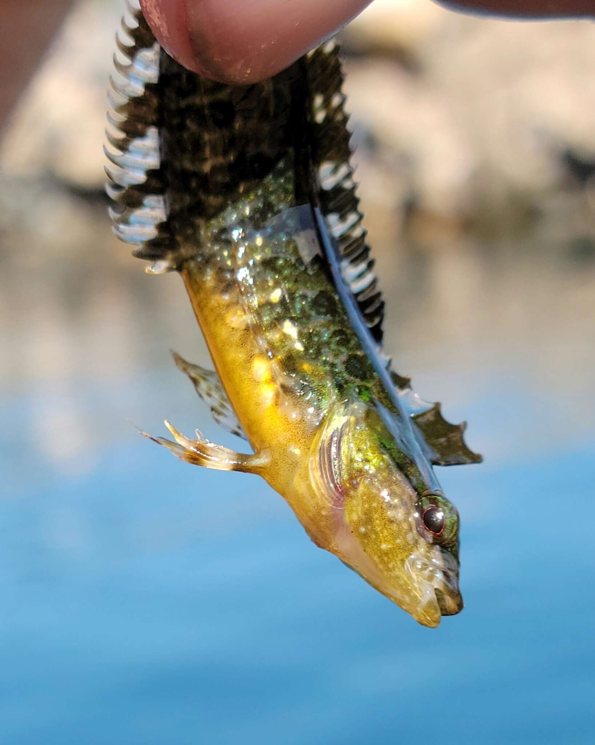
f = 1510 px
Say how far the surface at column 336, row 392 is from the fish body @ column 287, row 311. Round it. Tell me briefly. 0.01 m or so.
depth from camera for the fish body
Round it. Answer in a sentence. I'd estimate 0.15 m.
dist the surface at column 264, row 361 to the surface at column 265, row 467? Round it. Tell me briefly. Just about 0.01 m.
